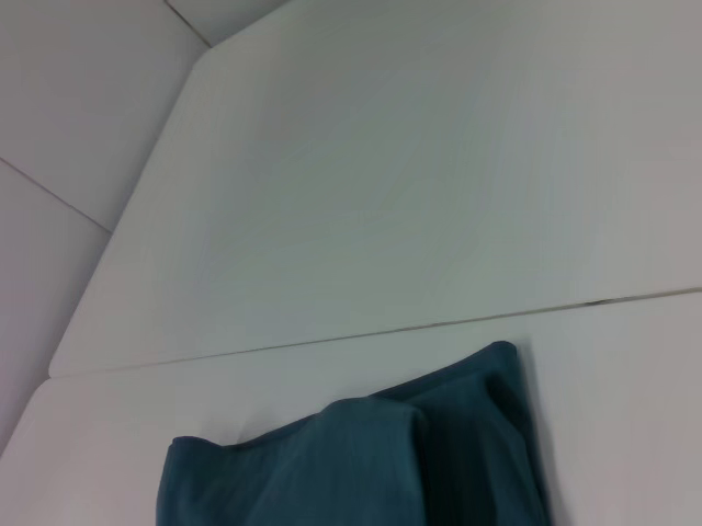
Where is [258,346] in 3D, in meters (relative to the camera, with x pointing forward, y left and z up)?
(0.583, 0.087, -0.071)

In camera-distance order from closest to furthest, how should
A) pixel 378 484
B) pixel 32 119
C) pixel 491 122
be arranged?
pixel 378 484, pixel 491 122, pixel 32 119

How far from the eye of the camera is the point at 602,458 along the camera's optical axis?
0.345m

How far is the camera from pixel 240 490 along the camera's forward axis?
0.493 metres

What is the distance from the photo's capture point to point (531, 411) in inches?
15.14

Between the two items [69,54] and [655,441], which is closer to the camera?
[655,441]

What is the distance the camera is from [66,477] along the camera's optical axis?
0.667 meters

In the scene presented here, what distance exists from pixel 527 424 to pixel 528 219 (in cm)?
15.2

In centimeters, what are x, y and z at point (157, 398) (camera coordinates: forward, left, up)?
(63.9, 19.2, -12.7)

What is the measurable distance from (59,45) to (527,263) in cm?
77.3

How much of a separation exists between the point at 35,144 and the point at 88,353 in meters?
0.303

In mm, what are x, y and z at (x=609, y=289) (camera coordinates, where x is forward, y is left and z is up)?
(396, -149, -14)

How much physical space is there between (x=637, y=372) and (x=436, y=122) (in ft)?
1.032

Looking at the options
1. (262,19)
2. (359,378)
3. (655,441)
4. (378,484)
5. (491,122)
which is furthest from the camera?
(262,19)

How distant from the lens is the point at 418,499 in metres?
0.376

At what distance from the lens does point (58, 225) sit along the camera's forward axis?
896mm

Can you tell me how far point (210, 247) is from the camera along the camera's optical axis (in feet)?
2.423

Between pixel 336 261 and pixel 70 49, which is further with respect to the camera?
pixel 70 49

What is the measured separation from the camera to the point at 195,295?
0.700 meters

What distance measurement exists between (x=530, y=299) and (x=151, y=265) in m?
0.524

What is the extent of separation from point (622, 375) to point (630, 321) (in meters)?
0.033

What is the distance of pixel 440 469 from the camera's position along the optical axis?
1.284 feet

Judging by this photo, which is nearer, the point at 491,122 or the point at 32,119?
the point at 491,122
